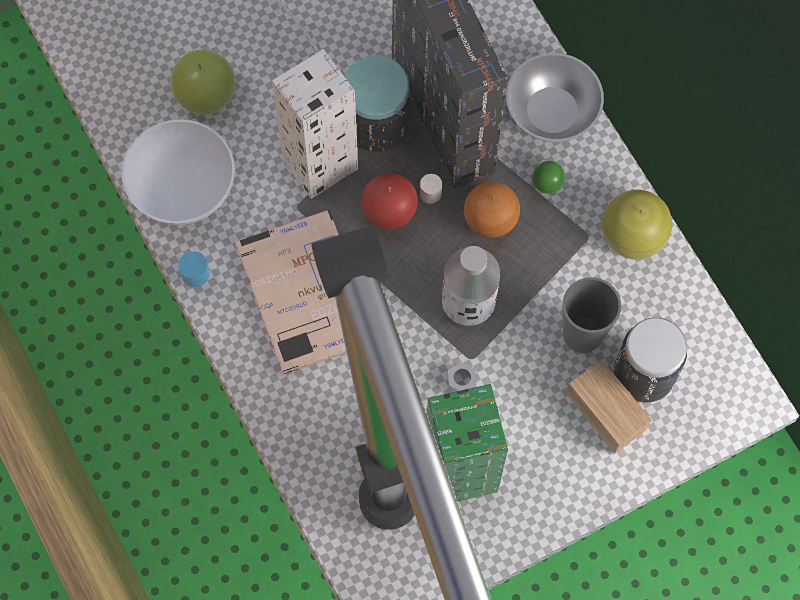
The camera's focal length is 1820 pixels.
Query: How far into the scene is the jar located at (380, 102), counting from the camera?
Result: 2.13 m
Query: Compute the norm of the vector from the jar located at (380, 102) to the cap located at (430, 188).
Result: 0.12 m
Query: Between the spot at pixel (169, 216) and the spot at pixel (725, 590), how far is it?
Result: 1.17 m
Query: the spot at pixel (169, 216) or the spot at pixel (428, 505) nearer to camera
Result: the spot at pixel (428, 505)
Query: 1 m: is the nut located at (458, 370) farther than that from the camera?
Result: yes
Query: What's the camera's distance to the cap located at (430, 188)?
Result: 2.17 m
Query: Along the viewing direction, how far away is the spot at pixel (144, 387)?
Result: 2.95 m
